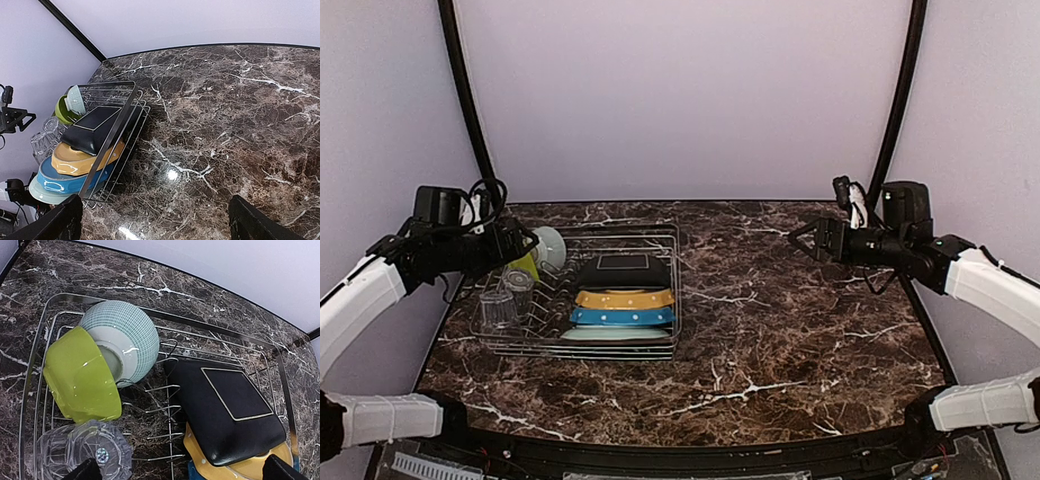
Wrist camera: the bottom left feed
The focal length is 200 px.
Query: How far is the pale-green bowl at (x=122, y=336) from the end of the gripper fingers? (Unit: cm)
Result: 14
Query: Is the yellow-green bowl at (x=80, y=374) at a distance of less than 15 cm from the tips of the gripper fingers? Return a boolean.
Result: True
